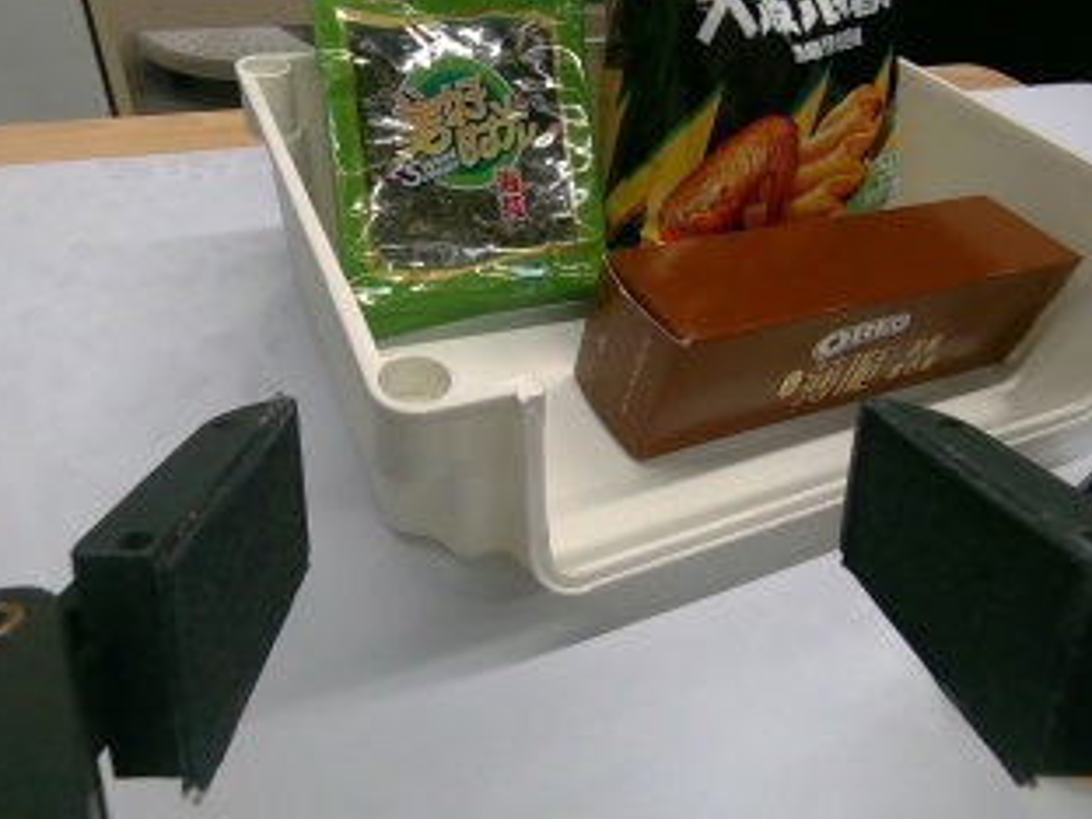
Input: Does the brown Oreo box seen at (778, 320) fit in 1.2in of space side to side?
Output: No.
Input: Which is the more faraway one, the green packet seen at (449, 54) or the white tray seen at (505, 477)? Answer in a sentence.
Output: Of the two, the green packet seen at (449, 54) and the white tray seen at (505, 477), the farther is the green packet.
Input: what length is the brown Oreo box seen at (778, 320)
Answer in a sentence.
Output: Tip to tip, the brown Oreo box seen at (778, 320) measures about 19.0cm.
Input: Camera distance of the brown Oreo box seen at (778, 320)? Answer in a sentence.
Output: The camera is separated from the brown Oreo box seen at (778, 320) by 23.3cm.
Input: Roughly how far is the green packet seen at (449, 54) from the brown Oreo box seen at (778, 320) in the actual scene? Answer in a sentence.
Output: Measured in 3D, the distance from the green packet seen at (449, 54) to the brown Oreo box seen at (778, 320) is 15.5cm.
